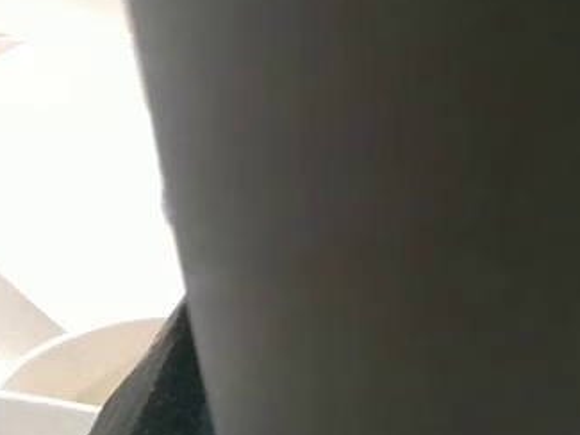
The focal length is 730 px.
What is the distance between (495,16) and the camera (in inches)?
1.53

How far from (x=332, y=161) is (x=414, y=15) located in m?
0.011

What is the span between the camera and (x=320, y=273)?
5.1 cm

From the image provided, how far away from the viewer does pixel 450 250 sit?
47 millimetres

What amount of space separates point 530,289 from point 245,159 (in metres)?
0.021

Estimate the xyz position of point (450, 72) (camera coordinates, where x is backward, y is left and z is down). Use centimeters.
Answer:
(-4.1, -0.9, -0.9)

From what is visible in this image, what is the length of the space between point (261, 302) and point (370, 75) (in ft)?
0.067

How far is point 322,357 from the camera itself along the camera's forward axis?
0.054 m

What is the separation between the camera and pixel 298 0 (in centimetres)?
4.2

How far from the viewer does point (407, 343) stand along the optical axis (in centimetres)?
5.1

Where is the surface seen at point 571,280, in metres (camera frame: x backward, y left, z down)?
(-0.046, -0.019, 0.004)

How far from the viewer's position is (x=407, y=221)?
46 millimetres

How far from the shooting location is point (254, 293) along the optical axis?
55 mm

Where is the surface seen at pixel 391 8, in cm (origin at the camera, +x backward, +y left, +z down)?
(-4.0, -0.6, -1.2)

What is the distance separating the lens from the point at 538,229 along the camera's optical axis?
0.044 m

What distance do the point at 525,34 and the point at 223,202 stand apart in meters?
0.025
